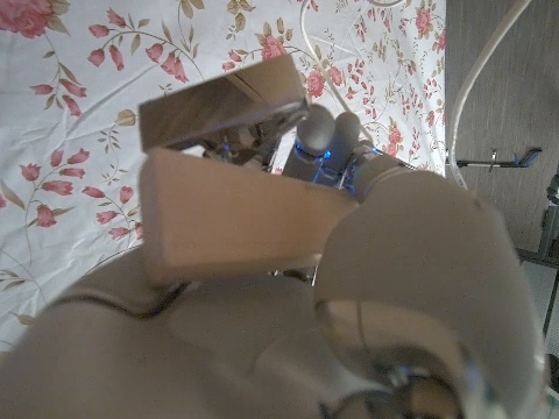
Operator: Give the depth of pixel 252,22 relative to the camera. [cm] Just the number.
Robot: 46.4
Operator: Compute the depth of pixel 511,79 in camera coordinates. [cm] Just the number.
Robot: 140.8
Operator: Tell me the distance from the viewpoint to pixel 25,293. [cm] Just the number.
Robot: 36.4
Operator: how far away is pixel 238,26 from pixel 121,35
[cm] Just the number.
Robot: 17.6
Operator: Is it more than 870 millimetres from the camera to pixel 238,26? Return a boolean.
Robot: false
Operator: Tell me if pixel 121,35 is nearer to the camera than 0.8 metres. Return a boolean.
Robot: true
